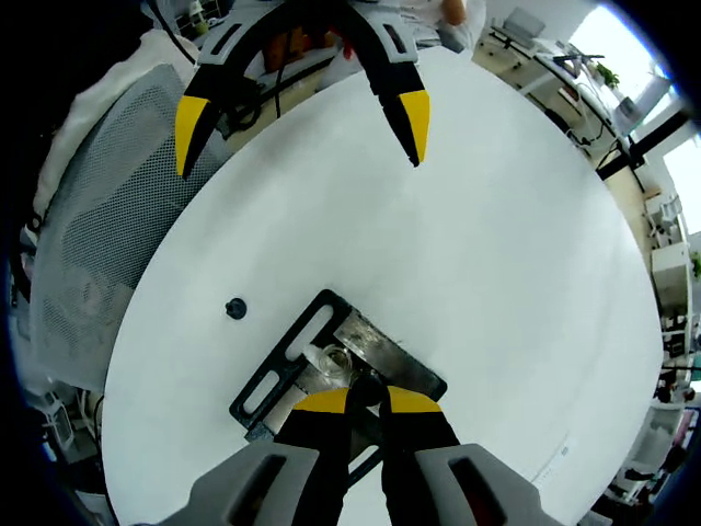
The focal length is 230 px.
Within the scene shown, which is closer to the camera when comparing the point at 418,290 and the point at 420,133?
the point at 420,133

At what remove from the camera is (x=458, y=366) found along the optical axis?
0.186 metres

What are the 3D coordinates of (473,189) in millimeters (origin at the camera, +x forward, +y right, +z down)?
(214, 119, -94)

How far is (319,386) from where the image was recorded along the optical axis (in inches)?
5.37

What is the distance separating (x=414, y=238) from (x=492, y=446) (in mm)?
241

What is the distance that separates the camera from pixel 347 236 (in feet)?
0.652

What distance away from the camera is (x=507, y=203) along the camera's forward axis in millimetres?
215

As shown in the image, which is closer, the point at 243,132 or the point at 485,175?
the point at 485,175

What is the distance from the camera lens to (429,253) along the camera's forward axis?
7.87 inches

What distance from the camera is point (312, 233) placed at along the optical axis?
0.648 ft

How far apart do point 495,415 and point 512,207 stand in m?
0.226

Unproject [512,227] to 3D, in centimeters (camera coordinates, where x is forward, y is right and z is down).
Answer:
(21.0, 16.3, -5.4)

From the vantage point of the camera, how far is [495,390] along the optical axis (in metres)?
0.183

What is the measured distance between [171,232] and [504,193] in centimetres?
38.0

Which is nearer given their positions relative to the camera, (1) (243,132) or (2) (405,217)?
(2) (405,217)

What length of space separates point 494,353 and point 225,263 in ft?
0.884

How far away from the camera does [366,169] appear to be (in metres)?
0.210

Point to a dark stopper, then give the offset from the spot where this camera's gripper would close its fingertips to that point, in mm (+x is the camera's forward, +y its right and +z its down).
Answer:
(368,387), offset (-9, 0, -2)
